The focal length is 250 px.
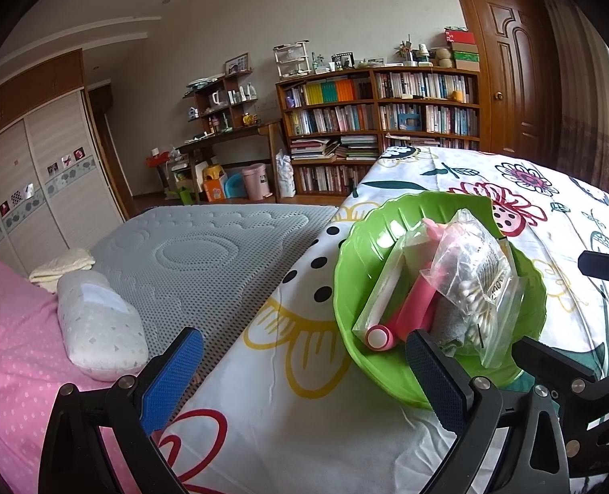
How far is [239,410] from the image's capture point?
0.140 m

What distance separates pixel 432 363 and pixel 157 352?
70.3 centimetres

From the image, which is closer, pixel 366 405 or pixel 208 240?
pixel 366 405

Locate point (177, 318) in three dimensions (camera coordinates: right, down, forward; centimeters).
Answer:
(-38.6, 21.5, 65.9)

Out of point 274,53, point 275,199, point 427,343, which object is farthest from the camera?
point 275,199

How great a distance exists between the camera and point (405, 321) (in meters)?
0.137

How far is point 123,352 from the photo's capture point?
0.434m

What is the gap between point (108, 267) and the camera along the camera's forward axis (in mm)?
1032

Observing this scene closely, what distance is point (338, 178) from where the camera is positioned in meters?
2.072

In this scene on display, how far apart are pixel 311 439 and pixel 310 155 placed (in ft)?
6.923

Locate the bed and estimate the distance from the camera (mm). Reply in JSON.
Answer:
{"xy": [303, 427], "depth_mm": 125}

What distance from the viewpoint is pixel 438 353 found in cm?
8.2

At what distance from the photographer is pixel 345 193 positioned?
2.119 meters

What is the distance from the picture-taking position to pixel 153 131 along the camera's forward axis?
9.226ft

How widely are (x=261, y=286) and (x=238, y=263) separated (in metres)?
0.166

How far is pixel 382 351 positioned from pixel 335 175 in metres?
2.055

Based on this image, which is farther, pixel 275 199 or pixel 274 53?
pixel 275 199

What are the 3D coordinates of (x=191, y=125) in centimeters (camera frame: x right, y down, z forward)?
(-135.6, -149.0, 250.5)
